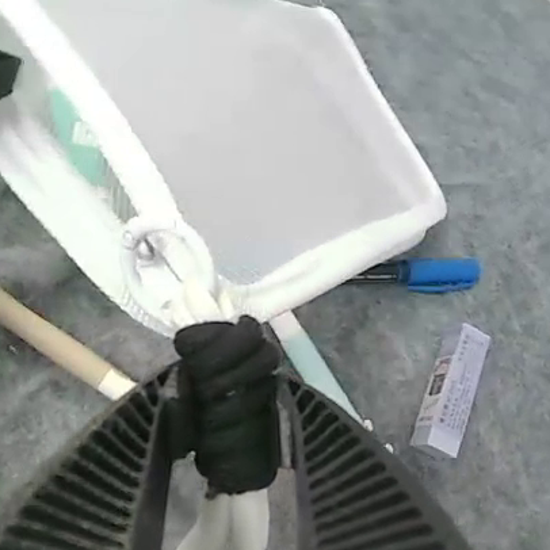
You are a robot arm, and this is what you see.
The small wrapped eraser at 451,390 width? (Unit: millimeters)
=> Roughly 23 mm.
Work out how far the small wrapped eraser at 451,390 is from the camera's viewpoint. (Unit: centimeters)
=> Roughly 28.2 cm.
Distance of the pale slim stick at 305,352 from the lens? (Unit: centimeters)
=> Roughly 26.8 cm.
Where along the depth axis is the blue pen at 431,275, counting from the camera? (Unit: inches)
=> Roughly 11.7 in.
